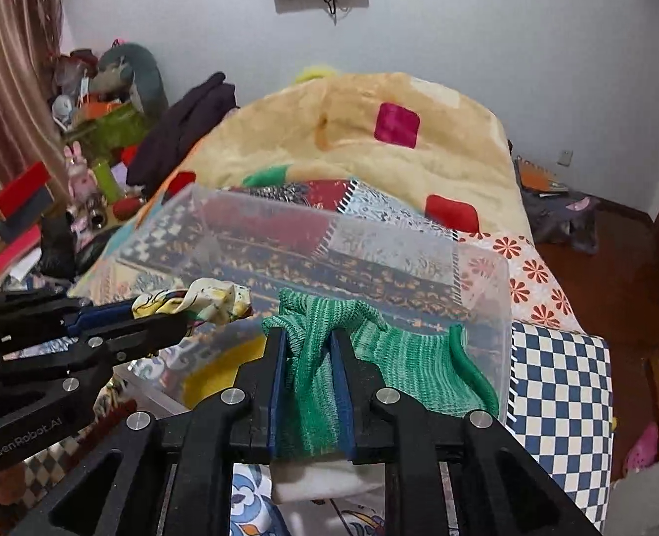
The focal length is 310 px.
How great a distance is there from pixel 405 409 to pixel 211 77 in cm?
105.9

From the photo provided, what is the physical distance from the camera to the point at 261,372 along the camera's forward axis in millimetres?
89

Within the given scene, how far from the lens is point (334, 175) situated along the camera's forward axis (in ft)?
1.425

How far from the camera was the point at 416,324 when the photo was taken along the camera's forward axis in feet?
0.754

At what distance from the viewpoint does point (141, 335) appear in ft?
0.386

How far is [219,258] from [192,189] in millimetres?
75

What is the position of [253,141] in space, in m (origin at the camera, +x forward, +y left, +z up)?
(0.612, 0.162, 0.276)

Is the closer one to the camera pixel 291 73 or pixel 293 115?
pixel 293 115

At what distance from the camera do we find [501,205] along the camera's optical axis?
0.464 m

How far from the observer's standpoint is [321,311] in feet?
0.414

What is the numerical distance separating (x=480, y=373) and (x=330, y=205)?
31.3 cm

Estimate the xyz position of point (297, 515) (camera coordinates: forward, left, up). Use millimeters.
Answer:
(134, 14, -144)

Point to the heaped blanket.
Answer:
[360,133]

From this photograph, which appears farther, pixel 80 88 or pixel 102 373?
pixel 80 88

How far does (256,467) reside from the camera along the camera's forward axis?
15.5cm

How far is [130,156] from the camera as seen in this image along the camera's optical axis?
934 millimetres

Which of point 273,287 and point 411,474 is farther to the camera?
point 273,287

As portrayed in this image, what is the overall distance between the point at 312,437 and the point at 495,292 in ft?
0.471
